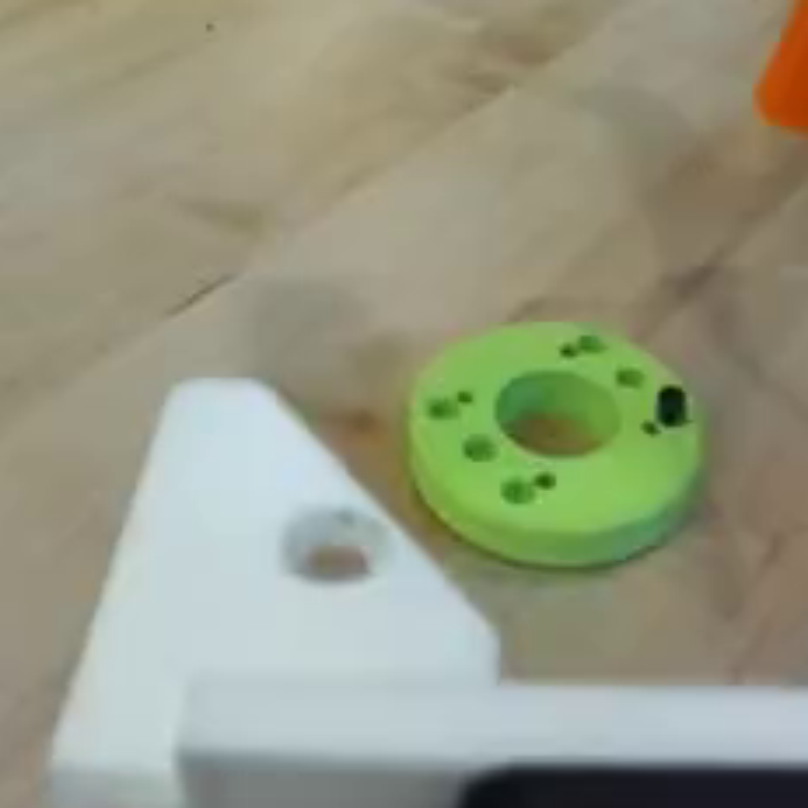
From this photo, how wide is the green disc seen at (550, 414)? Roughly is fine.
That'd be about 9cm.
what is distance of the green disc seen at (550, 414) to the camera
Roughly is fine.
The depth is 40cm.
